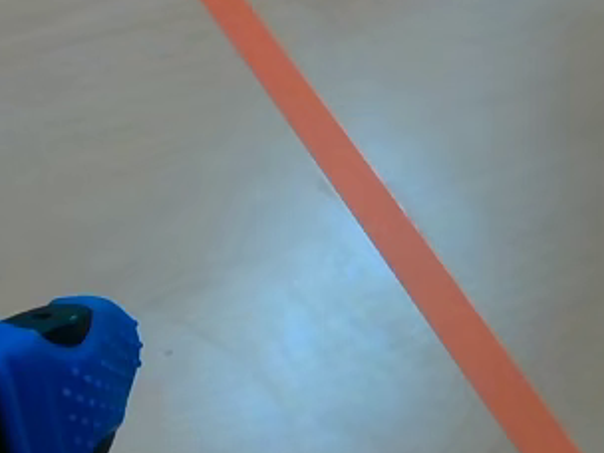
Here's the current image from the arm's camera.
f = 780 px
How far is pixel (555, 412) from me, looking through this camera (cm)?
26.7
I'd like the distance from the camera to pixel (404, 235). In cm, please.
30.7
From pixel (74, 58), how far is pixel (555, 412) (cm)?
24.5
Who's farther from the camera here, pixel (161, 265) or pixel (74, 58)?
pixel (74, 58)
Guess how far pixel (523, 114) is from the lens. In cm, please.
34.6
